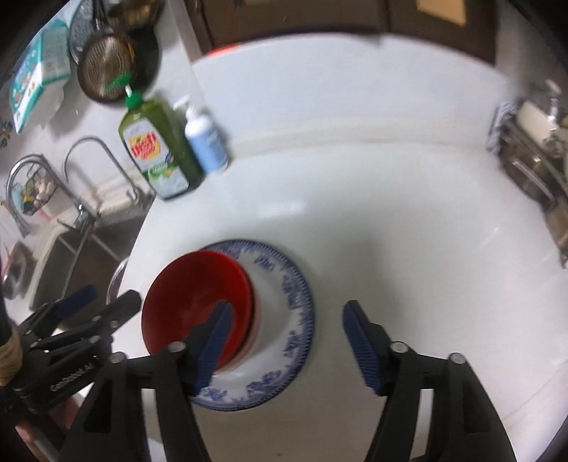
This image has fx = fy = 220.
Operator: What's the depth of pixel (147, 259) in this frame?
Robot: About 32.6 centimetres.
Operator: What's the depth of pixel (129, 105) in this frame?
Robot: About 24.2 centimetres.
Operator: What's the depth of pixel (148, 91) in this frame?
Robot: About 29.1 centimetres.
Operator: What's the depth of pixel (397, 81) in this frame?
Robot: About 29.3 centimetres.
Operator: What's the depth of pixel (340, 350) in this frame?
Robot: About 20.8 centimetres.
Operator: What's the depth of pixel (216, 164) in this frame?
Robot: About 40.0 centimetres.
